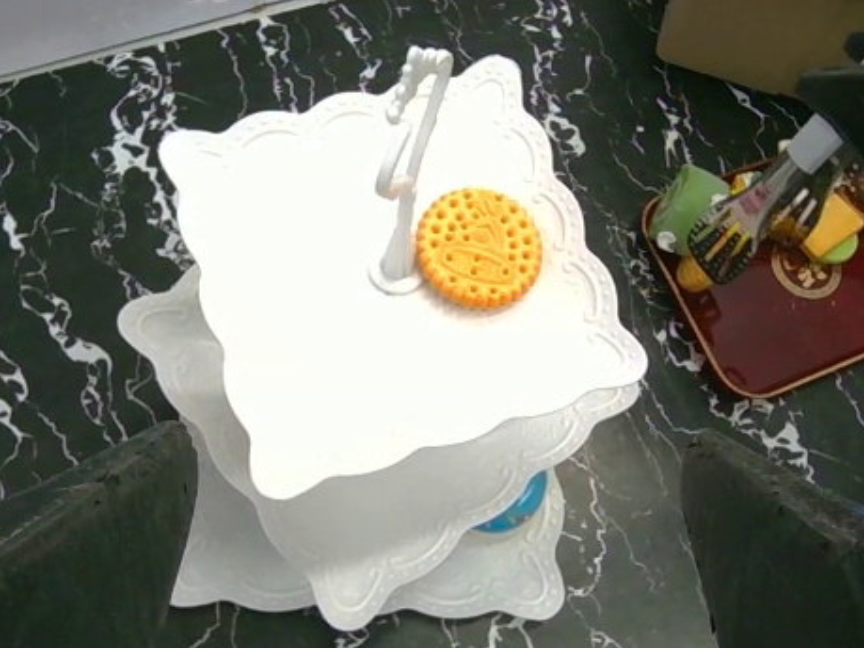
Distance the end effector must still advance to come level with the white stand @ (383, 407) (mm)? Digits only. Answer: 81
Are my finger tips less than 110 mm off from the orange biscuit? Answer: no
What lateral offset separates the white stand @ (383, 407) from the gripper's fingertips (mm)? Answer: 20 to the left
